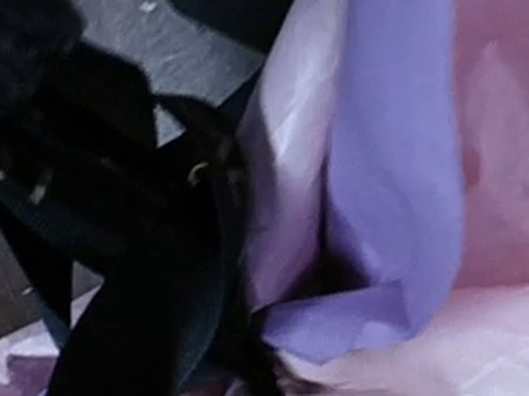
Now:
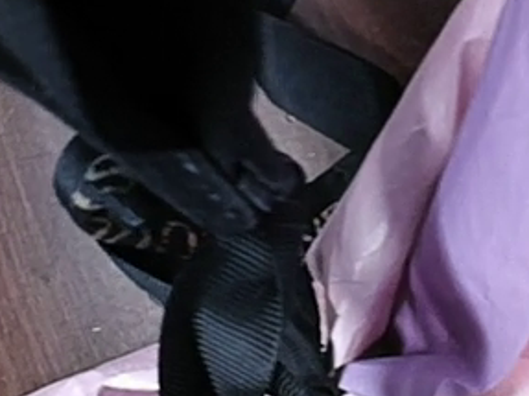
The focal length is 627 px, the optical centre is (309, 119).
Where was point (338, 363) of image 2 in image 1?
[254, 308]
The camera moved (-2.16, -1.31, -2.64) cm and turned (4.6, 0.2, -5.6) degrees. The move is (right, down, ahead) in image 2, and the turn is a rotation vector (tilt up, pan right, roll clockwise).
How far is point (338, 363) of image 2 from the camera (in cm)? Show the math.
Match in image 1: (254, 308)
Lens distortion: too large to triangulate
Estimated depth ≈ 14.0 cm
